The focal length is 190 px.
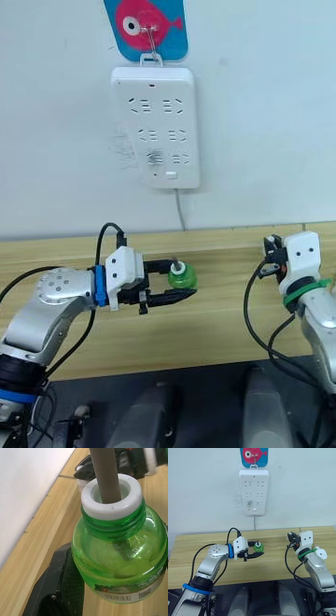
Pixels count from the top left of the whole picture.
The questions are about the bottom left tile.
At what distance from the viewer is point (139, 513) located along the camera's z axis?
64mm

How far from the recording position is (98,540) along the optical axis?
0.236ft

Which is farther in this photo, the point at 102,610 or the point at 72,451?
the point at 72,451

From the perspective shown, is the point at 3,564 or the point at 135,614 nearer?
the point at 135,614

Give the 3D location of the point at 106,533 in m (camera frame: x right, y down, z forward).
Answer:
(0.008, 0.000, 0.067)

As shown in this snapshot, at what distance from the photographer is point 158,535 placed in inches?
2.82

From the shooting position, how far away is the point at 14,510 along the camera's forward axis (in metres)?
0.28

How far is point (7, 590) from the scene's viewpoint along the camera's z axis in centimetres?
22.4

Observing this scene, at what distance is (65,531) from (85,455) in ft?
0.84

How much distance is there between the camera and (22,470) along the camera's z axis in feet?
0.93

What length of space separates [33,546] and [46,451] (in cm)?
18.2

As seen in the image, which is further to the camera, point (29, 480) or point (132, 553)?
point (29, 480)

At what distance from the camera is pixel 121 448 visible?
0.720ft

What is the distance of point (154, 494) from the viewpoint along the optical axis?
0.32 meters

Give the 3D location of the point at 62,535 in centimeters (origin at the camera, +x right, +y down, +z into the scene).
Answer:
(-2.9, 0.4, 26.8)

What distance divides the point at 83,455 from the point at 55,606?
0.44 m
